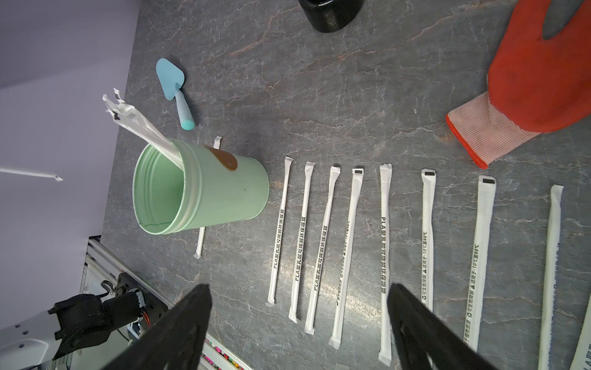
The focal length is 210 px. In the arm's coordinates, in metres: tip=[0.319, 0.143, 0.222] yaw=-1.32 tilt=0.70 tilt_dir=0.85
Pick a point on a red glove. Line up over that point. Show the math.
Red glove: pixel (536, 99)
Spot straight below the gripper: (363, 234)
Gap right in the image ~ 0.172 m
Gap up in the image ~ 0.136 m
Image right, in the arm's axes = (cos(yaw), sin(yaw)) = (cos(-1.32), sin(-1.32)) = (0.248, -0.969)
Image up, in the arm's axes = (-sin(yaw), cos(yaw)) = (0.969, 0.248)
Move = gap right * image right + gap up * image up = 0.172 * (0.248, -0.969) + 0.136 * (0.969, 0.248) = (0.174, -0.133) m
Goal = tip + move = (0.319, 0.143) + (0.174, -0.133) = (0.493, 0.010) m
Distance to move = sqrt(0.174**2 + (-0.133)**2) = 0.219 m
Already lined up (within 0.02 m)? 0.219 >= 0.02, so no
